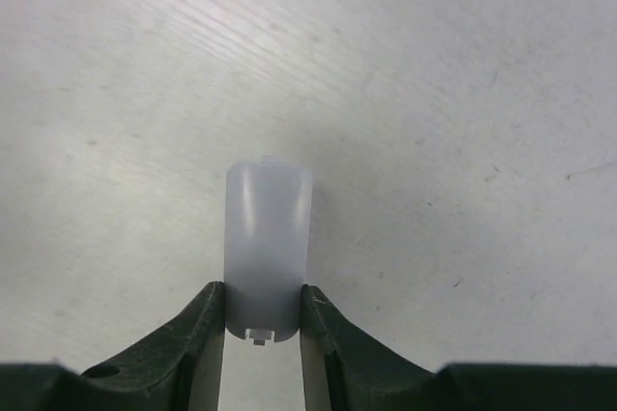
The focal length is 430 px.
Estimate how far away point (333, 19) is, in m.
0.170
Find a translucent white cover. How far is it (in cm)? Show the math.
Position in the image: (268, 193)
Opposite edges: (263, 344), (270, 163)
Size in the image = sqrt((270 - 263)^2 + (344 - 163)^2) = 181 px
Actual size ≈ 6.2 cm
Depth = focal length * actual size / size in the image = 430 * 6.2 / 181 = 14.7 cm
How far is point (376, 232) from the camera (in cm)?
19.6
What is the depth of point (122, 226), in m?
0.197
